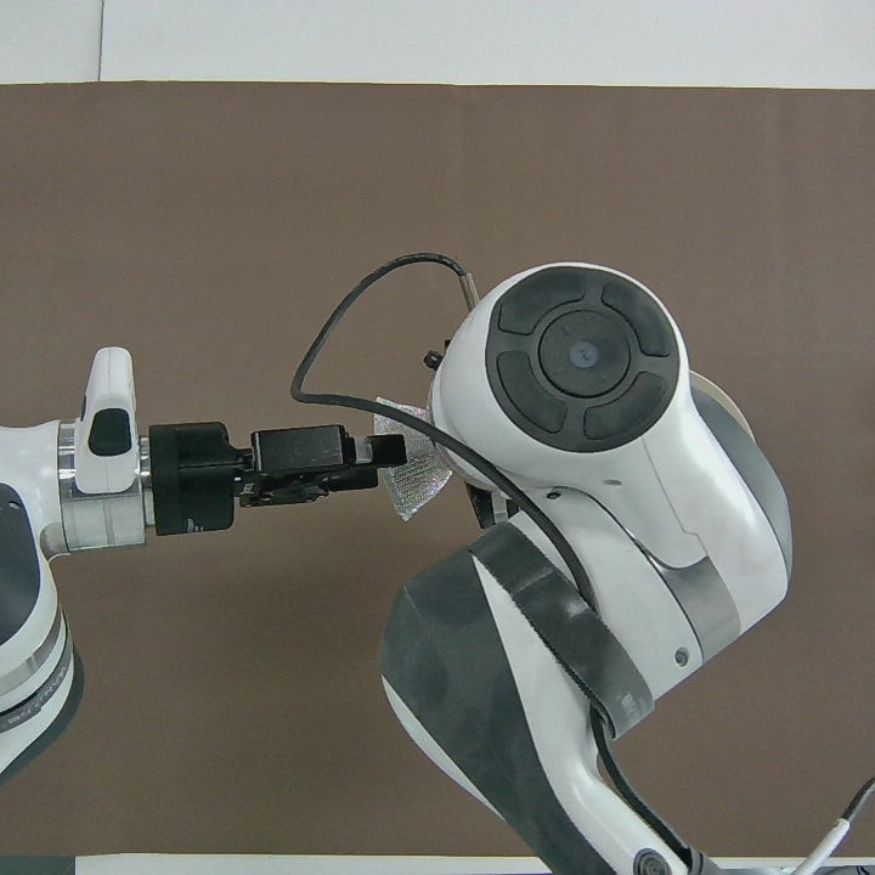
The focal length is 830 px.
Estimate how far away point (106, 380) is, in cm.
49.4
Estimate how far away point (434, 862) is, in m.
0.812
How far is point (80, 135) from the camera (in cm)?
88.9
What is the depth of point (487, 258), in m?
0.882
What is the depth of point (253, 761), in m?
0.818
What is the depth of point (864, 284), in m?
0.878
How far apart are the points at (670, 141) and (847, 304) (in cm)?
25.5
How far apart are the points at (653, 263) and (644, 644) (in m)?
0.639
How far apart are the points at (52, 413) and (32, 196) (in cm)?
23.7
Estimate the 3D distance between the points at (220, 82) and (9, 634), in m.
0.665
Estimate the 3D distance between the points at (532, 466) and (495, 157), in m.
0.660
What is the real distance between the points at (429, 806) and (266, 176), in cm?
66.7
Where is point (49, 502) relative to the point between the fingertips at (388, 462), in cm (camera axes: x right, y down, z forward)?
-19.6, 2.1, -10.8
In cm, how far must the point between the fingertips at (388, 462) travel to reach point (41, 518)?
22.9
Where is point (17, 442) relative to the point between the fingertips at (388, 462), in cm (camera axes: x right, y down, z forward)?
-21.9, -1.5, -9.9
